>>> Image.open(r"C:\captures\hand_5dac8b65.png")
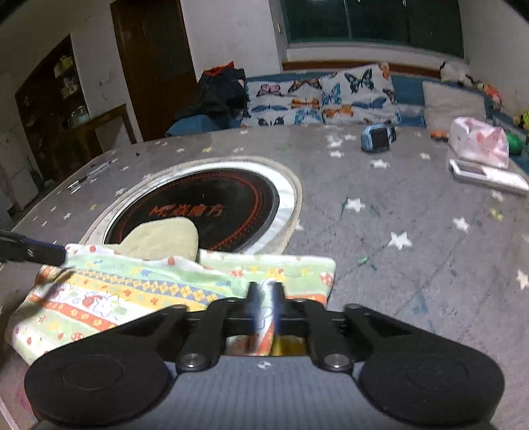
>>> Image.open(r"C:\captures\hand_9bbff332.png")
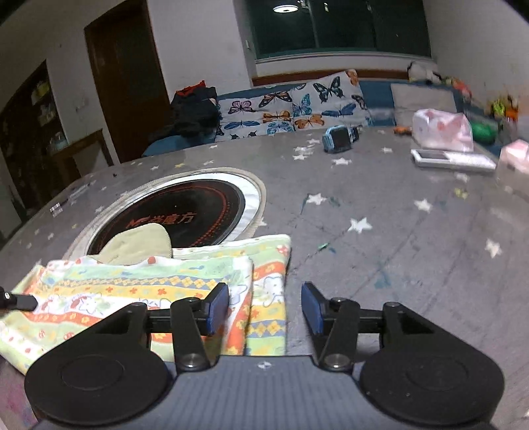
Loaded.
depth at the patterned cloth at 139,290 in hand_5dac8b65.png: 17.6 cm.
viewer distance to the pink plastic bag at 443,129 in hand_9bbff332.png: 33.5 cm.
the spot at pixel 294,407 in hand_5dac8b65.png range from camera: 4.1 cm.
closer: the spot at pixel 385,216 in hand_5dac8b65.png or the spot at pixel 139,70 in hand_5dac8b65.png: The spot at pixel 385,216 in hand_5dac8b65.png.
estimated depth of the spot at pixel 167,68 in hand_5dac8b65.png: 196.3 cm.
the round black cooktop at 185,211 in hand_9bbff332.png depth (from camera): 32.0 cm.
